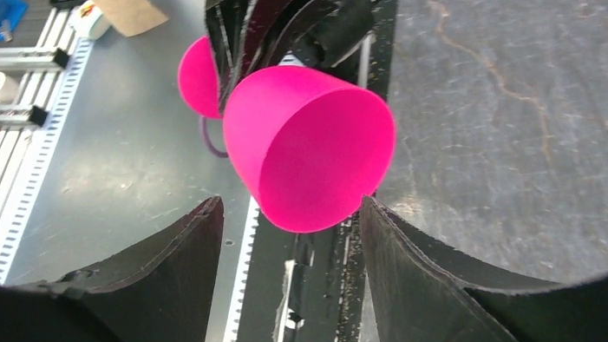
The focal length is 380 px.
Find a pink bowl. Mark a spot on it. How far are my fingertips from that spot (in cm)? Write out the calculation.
Where the fingertips would meet: pixel (291, 203), depth ~ 14.9 cm
Pink bowl: pixel (310, 126), depth ~ 18.5 cm
Forward = object depth - fingertip depth = 18.5 - 14.9 = 3.6 cm
Right of the fingertips ~ 0.9 cm
Down from the fingertips ~ -3.4 cm
Straight-line distance = sqrt(forward**2 + right**2 + down**2) = sqrt(3.6**2 + 0.9**2 + (-3.4)**2) = 5.0 cm
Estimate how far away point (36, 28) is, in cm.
199.9
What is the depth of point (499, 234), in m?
0.399
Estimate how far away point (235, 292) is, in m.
0.441
